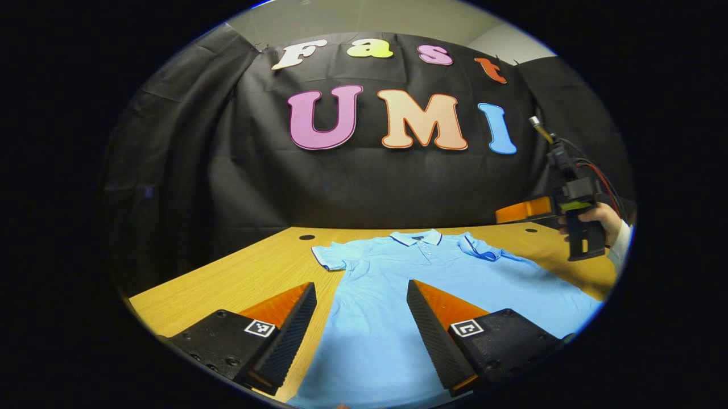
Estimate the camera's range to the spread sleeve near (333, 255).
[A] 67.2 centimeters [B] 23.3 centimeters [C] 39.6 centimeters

[C] 39.6 centimeters

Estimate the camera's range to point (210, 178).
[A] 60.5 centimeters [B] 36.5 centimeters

[A] 60.5 centimeters

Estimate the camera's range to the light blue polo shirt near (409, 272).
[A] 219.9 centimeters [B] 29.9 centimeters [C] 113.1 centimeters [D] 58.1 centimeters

[B] 29.9 centimeters

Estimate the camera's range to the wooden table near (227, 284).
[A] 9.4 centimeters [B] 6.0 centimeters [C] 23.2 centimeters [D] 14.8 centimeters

[C] 23.2 centimeters

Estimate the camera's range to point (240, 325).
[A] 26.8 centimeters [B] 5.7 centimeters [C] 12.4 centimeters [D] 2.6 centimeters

[B] 5.7 centimeters

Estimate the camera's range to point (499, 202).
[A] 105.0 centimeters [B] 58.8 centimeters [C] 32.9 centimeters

[B] 58.8 centimeters

